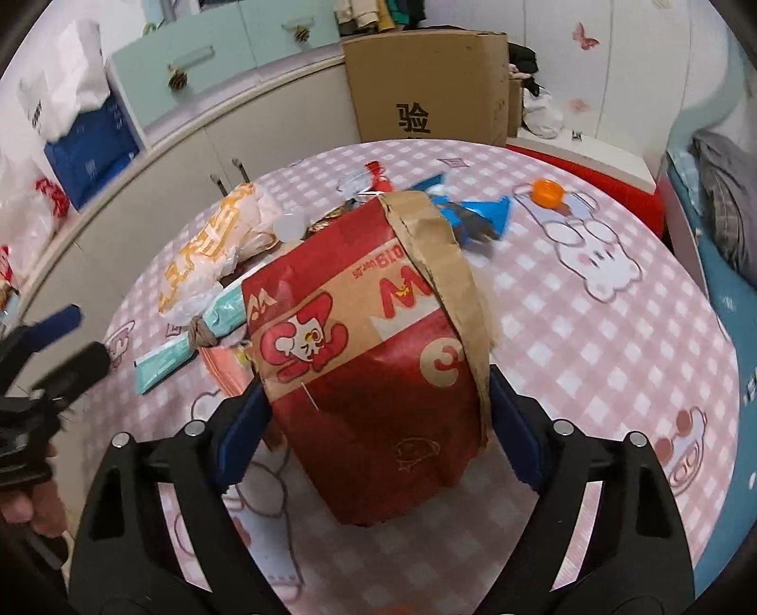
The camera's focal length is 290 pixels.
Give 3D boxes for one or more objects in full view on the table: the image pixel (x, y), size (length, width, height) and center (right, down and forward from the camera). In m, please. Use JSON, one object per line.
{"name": "orange and white plastic wrapper", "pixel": [364, 371], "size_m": [0.095, 0.066, 0.084], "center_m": [-0.005, 0.031, 0.107]}

